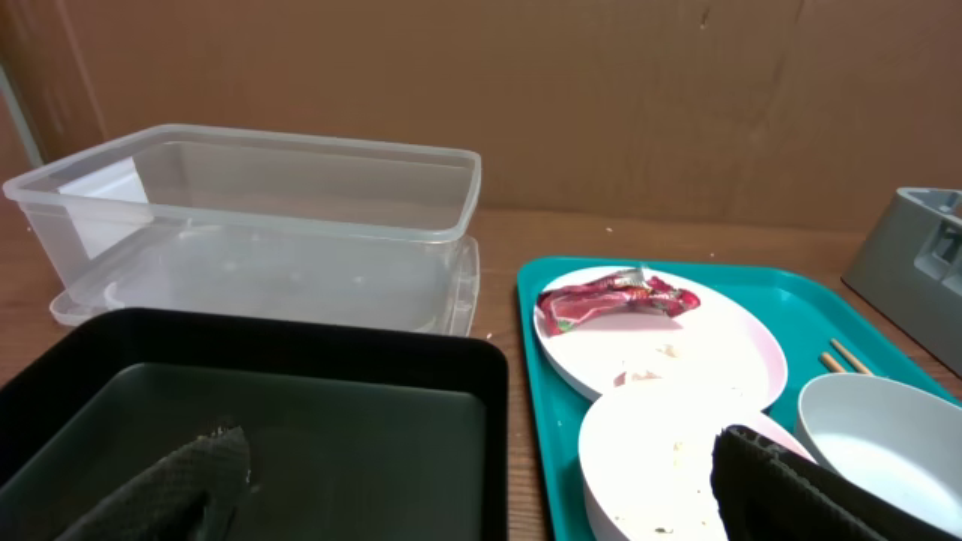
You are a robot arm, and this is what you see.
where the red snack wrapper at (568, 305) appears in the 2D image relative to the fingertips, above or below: Above
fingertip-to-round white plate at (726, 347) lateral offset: Right by 19 cm
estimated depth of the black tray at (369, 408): 31 cm
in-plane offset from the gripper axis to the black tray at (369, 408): Left by 7 cm and down by 14 cm
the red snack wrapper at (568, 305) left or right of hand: Right
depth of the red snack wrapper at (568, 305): 37 cm
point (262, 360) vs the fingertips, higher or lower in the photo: Higher
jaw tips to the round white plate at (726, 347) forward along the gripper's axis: 25 cm
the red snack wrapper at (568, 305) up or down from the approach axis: Down
